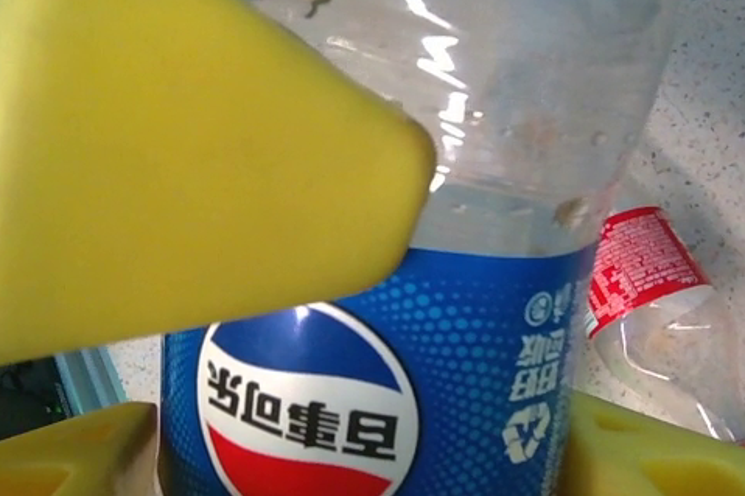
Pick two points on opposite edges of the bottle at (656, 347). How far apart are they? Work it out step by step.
True size ~ 6.0 cm
Edge pixels: (615, 376), (724, 301)
Size in the image = sqrt((724 - 615)**2 + (376 - 301)**2) = 132 px
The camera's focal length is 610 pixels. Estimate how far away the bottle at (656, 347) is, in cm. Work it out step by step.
Depth = focal length * true size / size in the image = 610 * 6.0 / 132 = 27.7 cm
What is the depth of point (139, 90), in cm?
4.0
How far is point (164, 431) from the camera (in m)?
0.080
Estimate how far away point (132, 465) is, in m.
0.079
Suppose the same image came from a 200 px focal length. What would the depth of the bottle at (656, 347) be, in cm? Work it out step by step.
Depth = focal length * true size / size in the image = 200 * 6.0 / 132 = 9.1 cm
